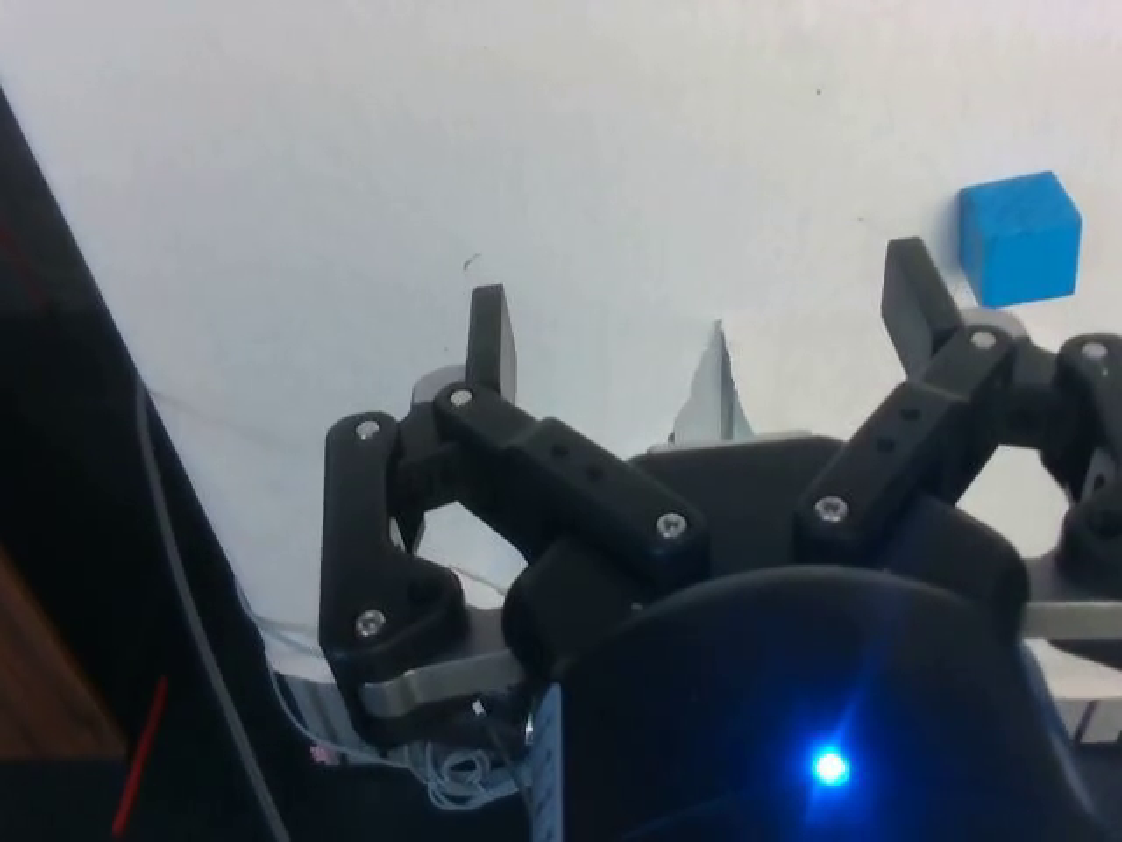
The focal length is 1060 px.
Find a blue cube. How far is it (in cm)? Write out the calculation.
Location: (1019, 223)
Opposite edges: (1011, 179), (1030, 300)
Size in pixels = sqrt((1030 - 1011)**2 + (300 - 179)**2) = 122 px
Real size ~ 6.6 cm
Depth = focal length * real size / size in pixels = 1060 * 6.6 / 122 = 57.3 cm
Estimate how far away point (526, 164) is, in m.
0.588
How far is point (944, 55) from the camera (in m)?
0.541
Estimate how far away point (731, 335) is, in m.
0.663
